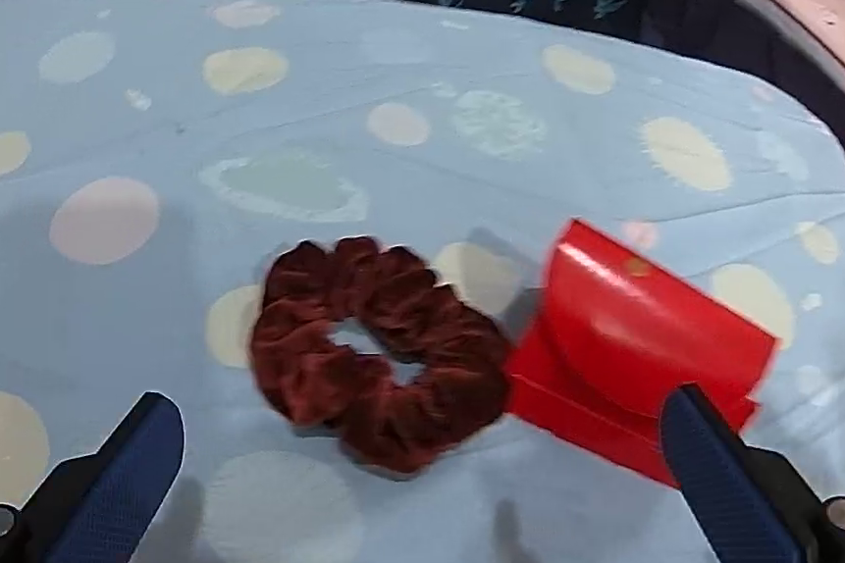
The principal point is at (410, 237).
quick one: x, y, z of the dark red scrunchie from the camera in cm? axes x right, y down, z forward.
(-3.0, 4.8, 17.1)
